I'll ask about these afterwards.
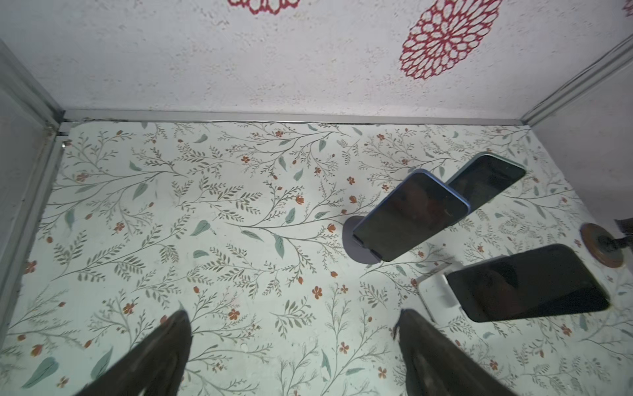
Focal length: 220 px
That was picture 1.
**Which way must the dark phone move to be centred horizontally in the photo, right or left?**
Left

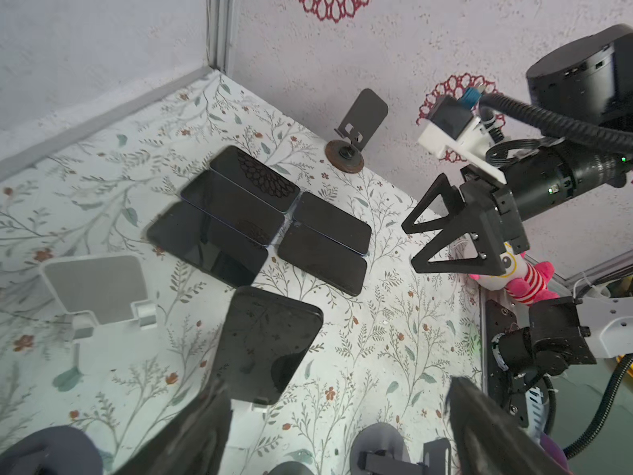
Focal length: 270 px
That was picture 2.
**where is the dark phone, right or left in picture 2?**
Left

